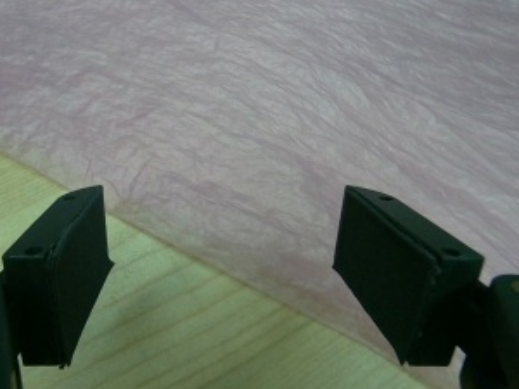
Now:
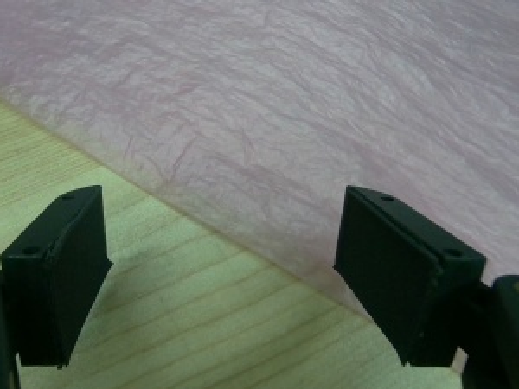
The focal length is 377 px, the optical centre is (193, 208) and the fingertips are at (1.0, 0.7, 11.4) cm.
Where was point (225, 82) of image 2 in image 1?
[178, 105]
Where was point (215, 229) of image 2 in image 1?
[168, 242]
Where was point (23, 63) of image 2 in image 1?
out of view
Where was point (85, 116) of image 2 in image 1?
[47, 144]
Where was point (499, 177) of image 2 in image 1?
[427, 180]
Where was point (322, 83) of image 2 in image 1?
[268, 102]
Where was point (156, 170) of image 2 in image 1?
[114, 190]
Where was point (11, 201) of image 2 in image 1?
out of view
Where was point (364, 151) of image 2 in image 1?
[305, 163]
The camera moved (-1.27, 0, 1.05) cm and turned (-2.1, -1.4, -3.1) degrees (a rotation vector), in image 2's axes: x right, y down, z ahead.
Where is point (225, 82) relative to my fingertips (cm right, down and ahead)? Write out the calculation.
In image 1: (178, 105)
Lens distortion: small
Corrected for the turn = (178, 105) rotated by (2.1, 1.4, 3.1) degrees = (193, 90)
Disparity in x = 193 − 225 = -32 px
Pixels from centre = 193 − 193 = 0 px
Depth = (focal length × move right − pixels from centre × move ahead) / disparity = (377 × (-1.27) − 0 × 1.05) / (-32) = (-478.79 − 0) / (-32) = -478.79 / (-32) = 15.0 cm
Right of the camera = (x − centre x) × depth / focal length = (225 − 193) × 15.0 / 377 = 1.3 cm
Down from the camera = (y − centre y) × depth / focal length = (82 − 208) × 15.0 / 377 = -5.0 cm
Offset = (right, down, depth) − fingertips = (1.3, -5.0, 15.0) − (1.0, 0.7, 11.4) = (0.3, -5.7, 3.6) cm
Would the fingertips close on that exact spot? no
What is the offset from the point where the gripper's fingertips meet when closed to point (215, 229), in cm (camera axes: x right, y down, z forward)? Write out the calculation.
In image 1: (168, 242)
Lens distortion: small
Corrected for the turn = (168, 242) rotated by (2.1, 1.4, 3.1) degrees = (176, 227)
Disparity in x = 176 − 215 = -39 px
Pixels from centre = 176 − 193 = -17 px
Depth = (focal length × move right − pixels from centre × move ahead) / disparity = (377 × (-1.27) − (-17) × 1.05) / (-39) = (-478.79 − (-17.85)) / (-39) = -460.94 / (-39) = 11.8 cm
Right of the camera = (x − centre x) × depth / focal length = (215 − 193) × 11.8 / 377 = 0.7 cm
Down from the camera = (y − centre y) × depth / focal length = (229 − 208) × 11.8 / 377 = 0.7 cm
Offset = (right, down, depth) − fingertips = (0.7, 0.7, 11.8) − (1.0, 0.7, 11.4) = (-0.3, 0.0, 0.4) cm
Would the fingertips close on that exact spot? yes
